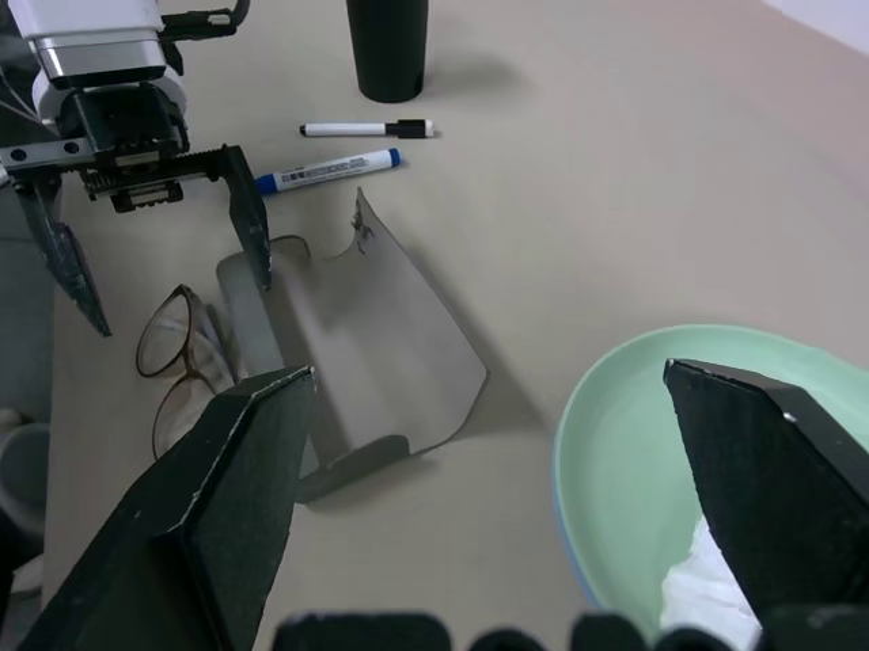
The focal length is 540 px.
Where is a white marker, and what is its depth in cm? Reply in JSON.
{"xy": [405, 128], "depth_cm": 40.0}
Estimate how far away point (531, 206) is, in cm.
36.3
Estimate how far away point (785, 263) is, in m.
0.335
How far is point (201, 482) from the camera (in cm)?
6.4
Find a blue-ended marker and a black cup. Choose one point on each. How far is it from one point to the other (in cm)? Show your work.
Blue-ended marker: pixel (384, 159), depth ≈ 37.7 cm
Black cup: pixel (387, 27), depth ≈ 40.9 cm
Gap across the image ≈ 11.2 cm
Depth gap = 40.9 − 37.7 = 3.2 cm
Distance = √(gap across the image² + depth gap²) = √(11.2² + 3.2²) = 11.6 cm
